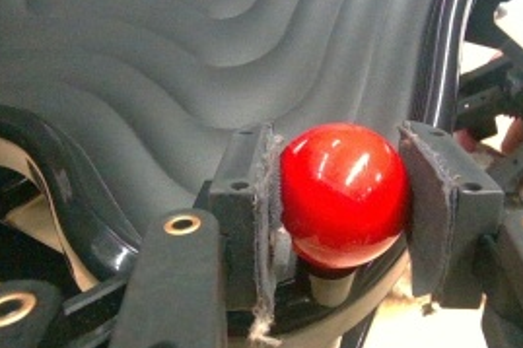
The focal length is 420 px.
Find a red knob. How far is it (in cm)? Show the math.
Location: (343, 193)
Endpoints: (282, 195), (405, 195)
Size in the image = 405 - 282 = 123 px
True size ≈ 2.7 cm
Distance = focal length × true size / size in the image = 420 × 2.7 / 123 = 9.2 cm
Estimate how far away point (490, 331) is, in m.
0.070
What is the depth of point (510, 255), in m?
0.066
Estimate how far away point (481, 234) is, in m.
0.074
